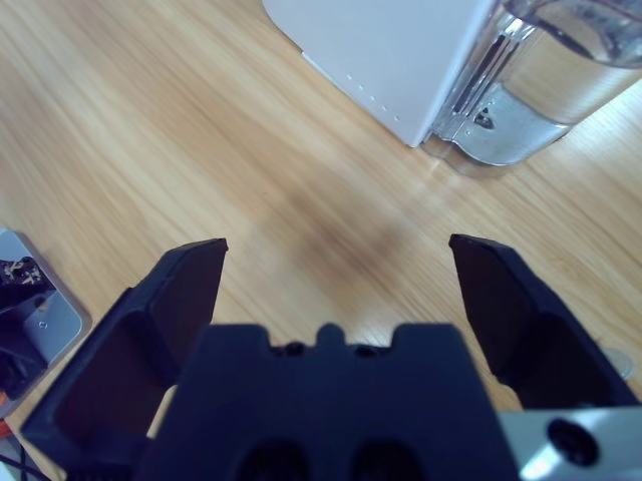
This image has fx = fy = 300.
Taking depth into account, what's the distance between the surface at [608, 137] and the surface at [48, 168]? 45.6 cm
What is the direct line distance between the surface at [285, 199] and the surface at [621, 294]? 26.1 cm
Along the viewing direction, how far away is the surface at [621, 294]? 21.5 cm
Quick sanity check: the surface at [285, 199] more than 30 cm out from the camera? no
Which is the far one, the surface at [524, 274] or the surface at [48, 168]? the surface at [48, 168]
